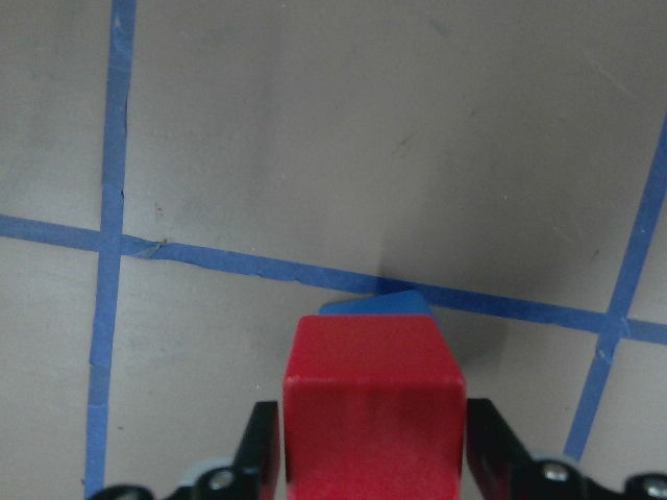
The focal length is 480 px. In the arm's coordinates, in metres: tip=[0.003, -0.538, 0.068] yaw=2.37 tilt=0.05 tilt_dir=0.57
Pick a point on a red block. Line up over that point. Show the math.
Red block: pixel (373, 388)
Spot straight below the gripper: (371, 424)
Offset right in the picture ≈ 0.000 m
Offset up in the picture ≈ 0.023 m
Picture right, in the arm's axes = (cos(yaw), sin(yaw)) = (cos(2.37), sin(2.37)) = (-0.717, 0.697)
Picture up, in the arm's axes = (-sin(yaw), cos(yaw)) = (-0.697, -0.717)
Move = offset right × picture right + offset up × picture up = 0.000 × (-0.717, 0.697) + 0.023 × (-0.697, -0.717) = (-0.016, -0.016) m
Target = tip + move = (0.003, -0.538) + (-0.016, -0.016) = (-0.013, -0.554) m
Length of the move = √((-0.016)² + (-0.016)²) = 0.023 m
Lined up already (within 0.02 m)? 0.023 ≥ 0.02, so no
